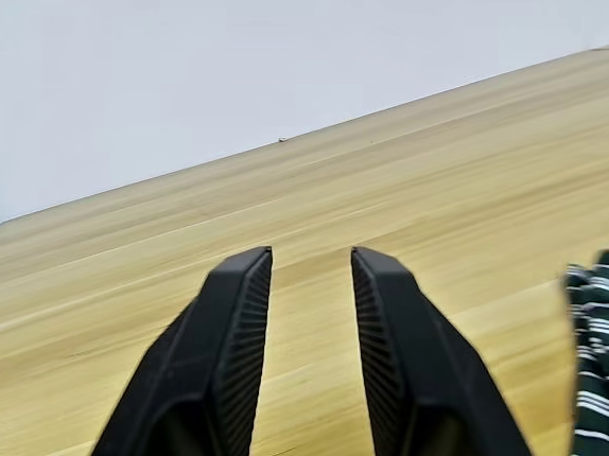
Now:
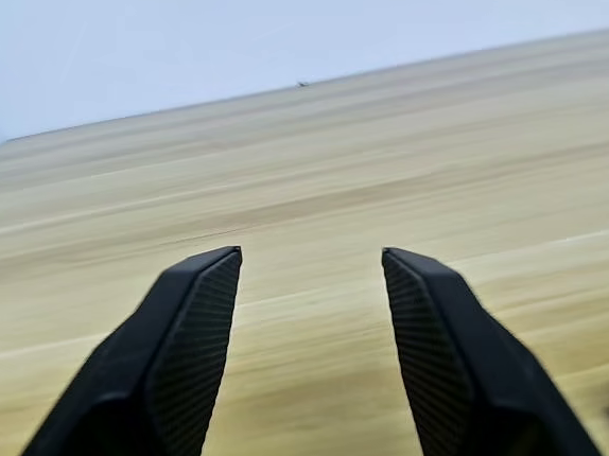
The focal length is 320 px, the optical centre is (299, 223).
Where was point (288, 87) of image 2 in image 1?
[267, 144]
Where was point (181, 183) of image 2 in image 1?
[172, 259]
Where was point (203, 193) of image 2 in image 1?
[193, 268]
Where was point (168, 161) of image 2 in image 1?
[158, 235]
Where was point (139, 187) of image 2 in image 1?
[132, 266]
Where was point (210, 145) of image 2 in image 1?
[198, 214]
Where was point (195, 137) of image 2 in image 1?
[183, 206]
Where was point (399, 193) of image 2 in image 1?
hidden
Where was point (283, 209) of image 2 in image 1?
hidden
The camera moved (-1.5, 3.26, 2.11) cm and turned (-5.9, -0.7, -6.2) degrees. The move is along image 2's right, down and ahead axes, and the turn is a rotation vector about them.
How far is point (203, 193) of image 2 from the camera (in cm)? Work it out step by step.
Same point in image 1: (193, 268)
Lens distortion: small
With the camera's turn undone = (193, 268) rotated by (5.9, 0.7, 6.2) degrees = (196, 223)
Disparity in y = 223 - 193 = 30 px
Pixels from centre = 223 - 223 = 0 px
Depth = (focal length × move down - pixels from centre × move ahead) / disparity = (320 × 3.26 - 0 × 2.11) / 30 = (1043.2 - 0) / 30 = 1043.2 / 30 = 34.8 cm
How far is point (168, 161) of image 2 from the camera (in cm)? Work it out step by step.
Same point in image 1: (158, 235)
Lens distortion: small
With the camera's turn undone = (158, 235) rotated by (5.9, 0.7, 6.2) degrees = (163, 187)
Disparity in y = 187 - 161 = 26 px
Pixels from centre = 187 - 223 = -36 px
Depth = (focal length × move down - pixels from centre × move ahead) / disparity = (320 × 3.26 - (-36) × 2.11) / 26 = (1043.2 - (-75.96)) / 26 = 1119.16 / 26 = 43.0 cm
